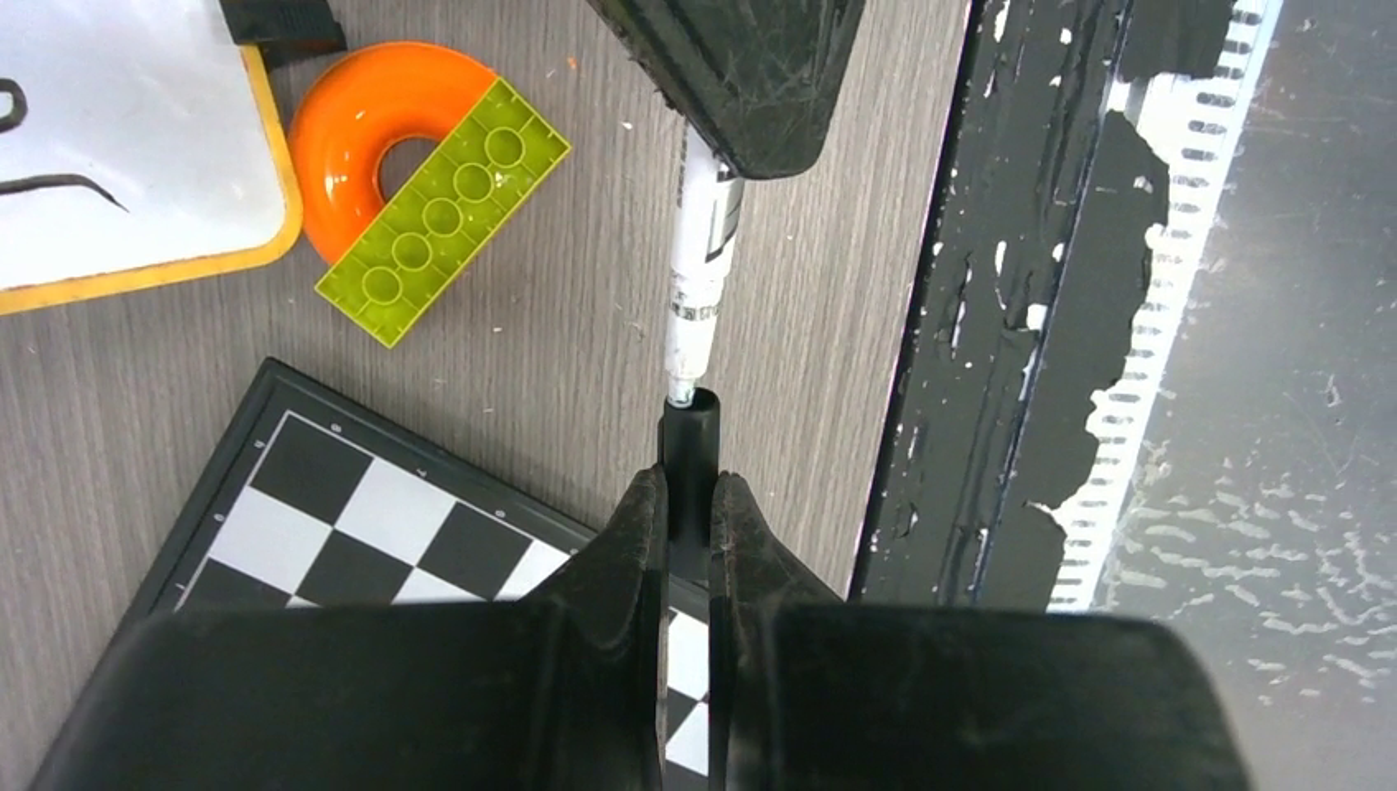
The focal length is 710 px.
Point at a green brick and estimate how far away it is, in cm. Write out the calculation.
Location: (501, 149)
Endpoints: (351, 319), (536, 111)
Size in pixels = sqrt((536 - 351)^2 + (319 - 111)^2) = 278 px
Real size ≈ 9.6 cm
Distance = focal length * real size / size in pixels = 710 * 9.6 / 278 = 24.5 cm
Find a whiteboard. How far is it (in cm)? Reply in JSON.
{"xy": [129, 73], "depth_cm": 20.0}
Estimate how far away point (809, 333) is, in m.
0.31
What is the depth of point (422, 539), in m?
0.29
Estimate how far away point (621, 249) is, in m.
0.29
